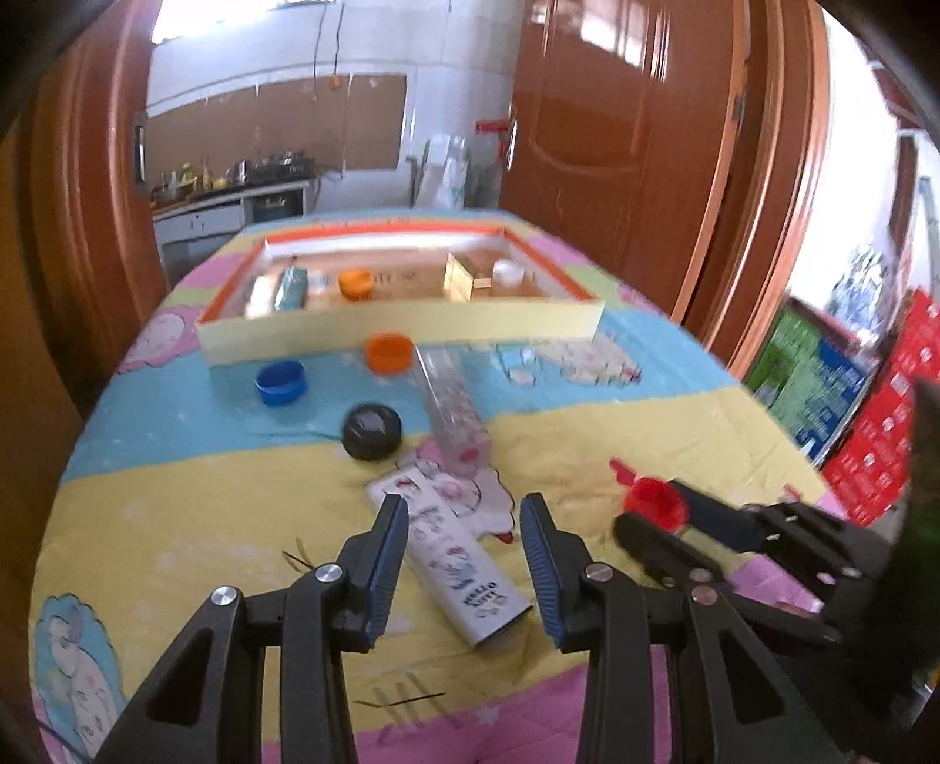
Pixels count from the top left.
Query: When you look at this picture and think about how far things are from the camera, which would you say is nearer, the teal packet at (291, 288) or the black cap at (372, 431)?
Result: the black cap
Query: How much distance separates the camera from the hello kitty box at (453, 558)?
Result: 12 centimetres
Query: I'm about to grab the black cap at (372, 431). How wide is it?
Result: 3 centimetres
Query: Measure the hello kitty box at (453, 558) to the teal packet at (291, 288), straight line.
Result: 25 centimetres
